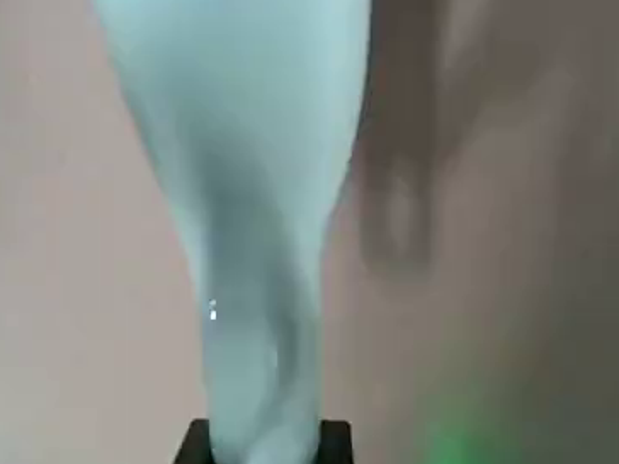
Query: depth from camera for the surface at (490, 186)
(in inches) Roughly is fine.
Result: 8 inches
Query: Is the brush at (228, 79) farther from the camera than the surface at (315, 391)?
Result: no
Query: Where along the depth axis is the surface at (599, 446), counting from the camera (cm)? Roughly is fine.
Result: 33 centimeters
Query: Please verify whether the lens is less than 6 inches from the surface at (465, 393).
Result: no
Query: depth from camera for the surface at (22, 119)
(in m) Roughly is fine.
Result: 0.21 meters
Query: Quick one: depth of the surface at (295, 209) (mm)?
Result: 107 millimeters
